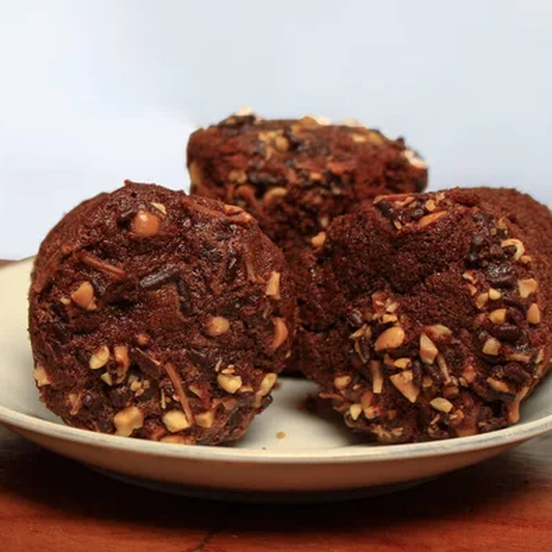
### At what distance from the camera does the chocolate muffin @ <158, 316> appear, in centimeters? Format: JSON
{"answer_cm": 47.8}

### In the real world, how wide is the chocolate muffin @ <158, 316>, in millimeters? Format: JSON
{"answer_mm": 70}

